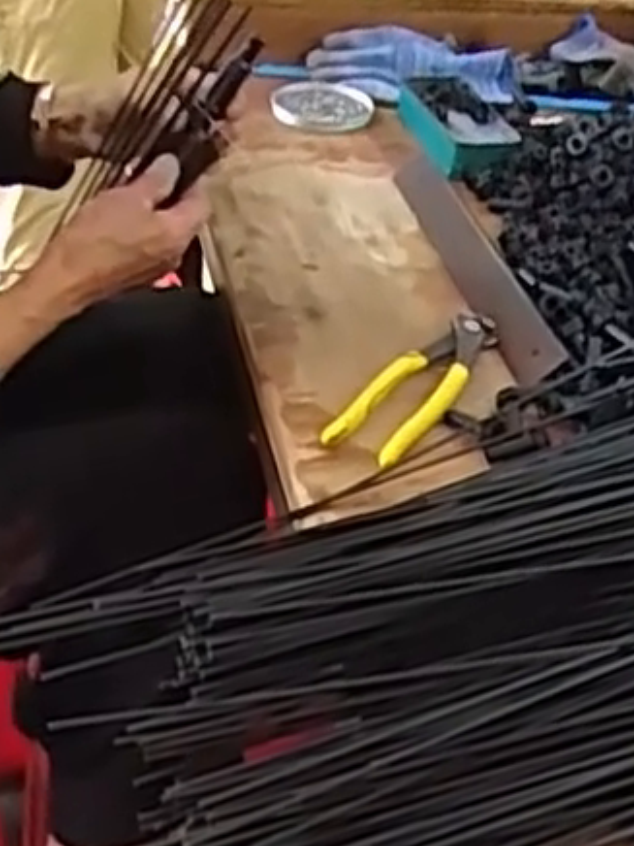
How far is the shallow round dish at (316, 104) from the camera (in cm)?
115.1
